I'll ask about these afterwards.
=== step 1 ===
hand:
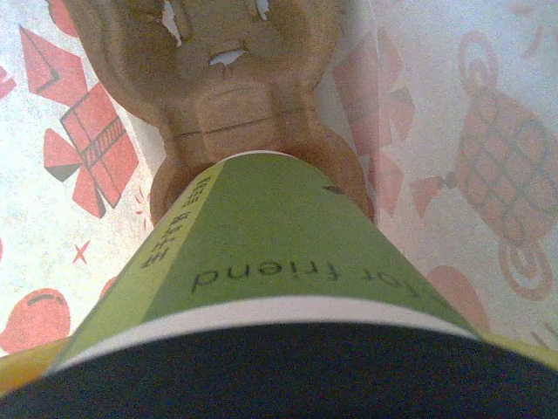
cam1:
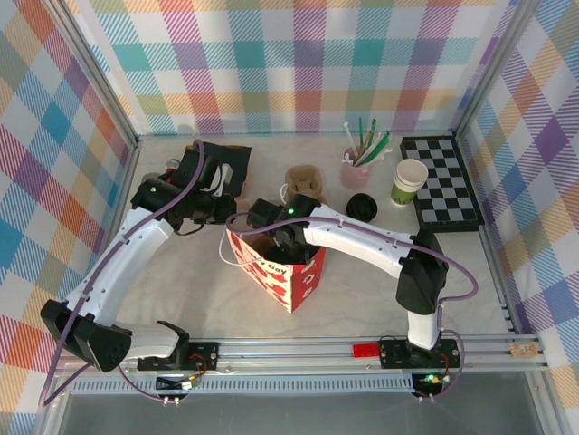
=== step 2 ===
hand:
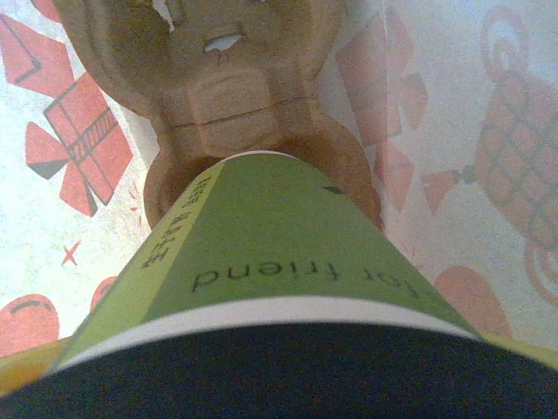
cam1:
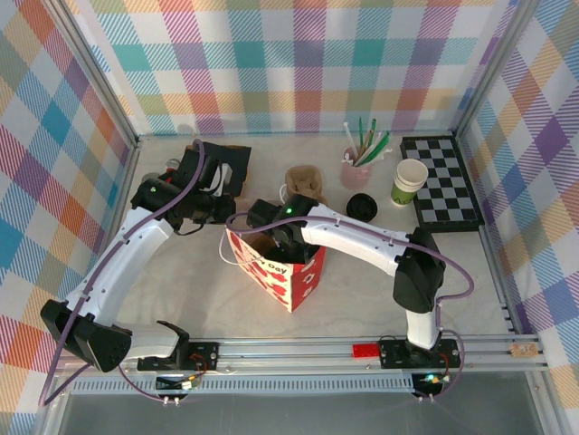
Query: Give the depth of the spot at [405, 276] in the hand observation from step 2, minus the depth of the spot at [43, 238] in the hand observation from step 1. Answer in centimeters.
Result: -14.3 cm
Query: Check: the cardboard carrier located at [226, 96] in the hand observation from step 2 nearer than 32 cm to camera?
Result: Yes
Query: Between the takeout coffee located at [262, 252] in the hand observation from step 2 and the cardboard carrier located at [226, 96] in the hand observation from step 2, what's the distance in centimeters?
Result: Approximately 11.0 cm
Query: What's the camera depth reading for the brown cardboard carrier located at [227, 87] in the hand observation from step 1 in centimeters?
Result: Approximately 16.5 cm
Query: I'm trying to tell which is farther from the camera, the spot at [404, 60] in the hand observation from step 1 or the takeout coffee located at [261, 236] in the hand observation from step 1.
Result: The spot at [404, 60] in the hand observation from step 1
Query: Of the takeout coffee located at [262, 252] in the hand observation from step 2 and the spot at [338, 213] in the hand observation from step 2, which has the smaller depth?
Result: The takeout coffee located at [262, 252] in the hand observation from step 2
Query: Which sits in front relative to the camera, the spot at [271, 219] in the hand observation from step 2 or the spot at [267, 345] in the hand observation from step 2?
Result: The spot at [267, 345] in the hand observation from step 2
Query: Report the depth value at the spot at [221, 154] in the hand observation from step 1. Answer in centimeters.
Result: Approximately 17.0 cm
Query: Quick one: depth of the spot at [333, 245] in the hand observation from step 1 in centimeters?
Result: Approximately 6.7 cm
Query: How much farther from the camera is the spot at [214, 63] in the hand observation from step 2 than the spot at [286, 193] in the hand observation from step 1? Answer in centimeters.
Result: 6.6 cm
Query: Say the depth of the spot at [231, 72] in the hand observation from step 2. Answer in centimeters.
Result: Approximately 14.8 cm
